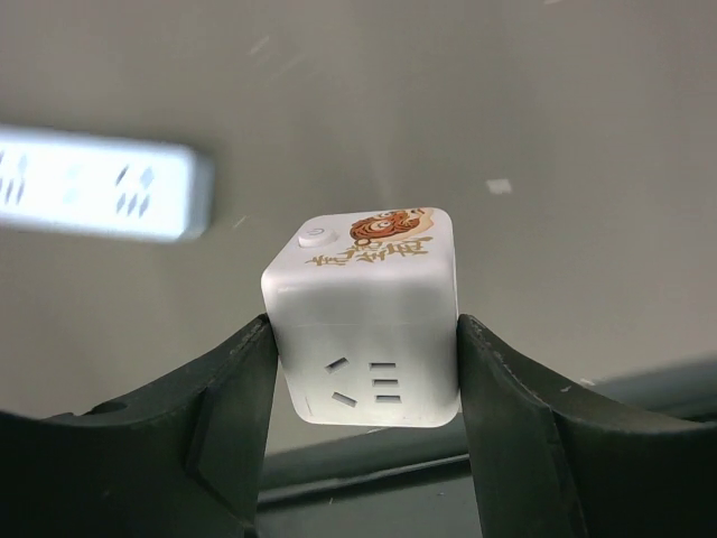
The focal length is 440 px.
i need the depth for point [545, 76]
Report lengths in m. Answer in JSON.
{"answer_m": 0.211}

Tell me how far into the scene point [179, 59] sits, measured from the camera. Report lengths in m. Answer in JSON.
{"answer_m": 0.232}

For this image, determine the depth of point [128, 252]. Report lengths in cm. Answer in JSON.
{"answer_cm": 26.0}

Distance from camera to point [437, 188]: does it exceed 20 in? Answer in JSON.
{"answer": false}

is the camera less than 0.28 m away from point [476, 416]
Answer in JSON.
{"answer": true}

